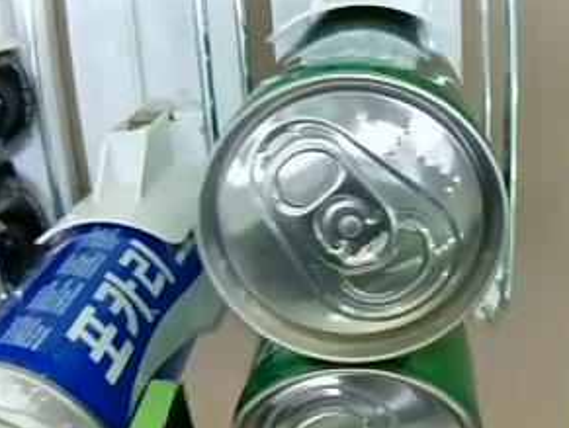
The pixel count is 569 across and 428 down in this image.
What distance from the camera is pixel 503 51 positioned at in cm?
23.6

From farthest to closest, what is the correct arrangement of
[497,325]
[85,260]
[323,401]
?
[497,325] > [85,260] > [323,401]

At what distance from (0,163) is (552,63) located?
20.4 cm

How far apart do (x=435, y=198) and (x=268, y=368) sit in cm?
4.8

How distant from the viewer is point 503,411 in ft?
0.966

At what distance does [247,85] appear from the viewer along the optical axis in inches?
9.64

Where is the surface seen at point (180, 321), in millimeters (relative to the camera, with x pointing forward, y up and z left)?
(191, -29, 29)

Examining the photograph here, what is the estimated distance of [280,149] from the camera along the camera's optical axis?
4.42 inches

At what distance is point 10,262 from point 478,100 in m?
0.176

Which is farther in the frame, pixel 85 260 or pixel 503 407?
pixel 503 407

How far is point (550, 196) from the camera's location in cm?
25.4

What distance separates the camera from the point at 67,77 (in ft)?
0.849

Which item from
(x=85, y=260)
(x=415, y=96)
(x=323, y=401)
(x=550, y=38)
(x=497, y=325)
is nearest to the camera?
(x=415, y=96)

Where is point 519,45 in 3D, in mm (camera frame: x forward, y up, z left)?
(234, 59, -81)

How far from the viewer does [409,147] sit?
0.110m

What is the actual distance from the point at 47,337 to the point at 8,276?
0.100 metres

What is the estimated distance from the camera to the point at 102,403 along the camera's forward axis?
0.145 m

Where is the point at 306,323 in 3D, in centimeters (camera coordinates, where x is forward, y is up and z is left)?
(12.1, -1.9, -0.3)

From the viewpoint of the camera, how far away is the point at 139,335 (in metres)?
0.169

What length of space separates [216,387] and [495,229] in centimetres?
22.0

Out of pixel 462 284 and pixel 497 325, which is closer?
pixel 462 284

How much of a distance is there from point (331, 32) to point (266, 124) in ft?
0.193

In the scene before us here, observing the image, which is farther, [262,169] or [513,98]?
[513,98]
